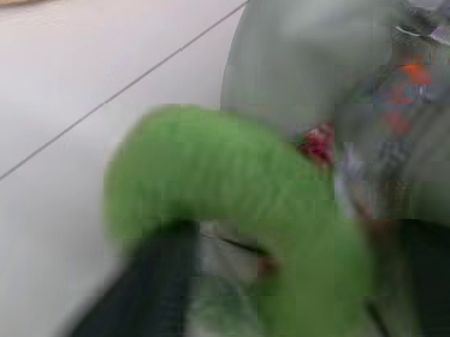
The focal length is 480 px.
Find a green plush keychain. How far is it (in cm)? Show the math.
Position in the image: (191, 163)
Endpoints: (130, 135), (362, 318)
Apparent size = √((362 - 130)² + (318 - 135)²) = 295 px
Real size ≈ 6.0 cm
Depth = focal length × real size / apparent size = 480 × 6.0 / 295 = 9.8 cm
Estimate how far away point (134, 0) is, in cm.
32.0
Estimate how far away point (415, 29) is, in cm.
8.4
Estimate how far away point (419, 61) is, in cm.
8.5
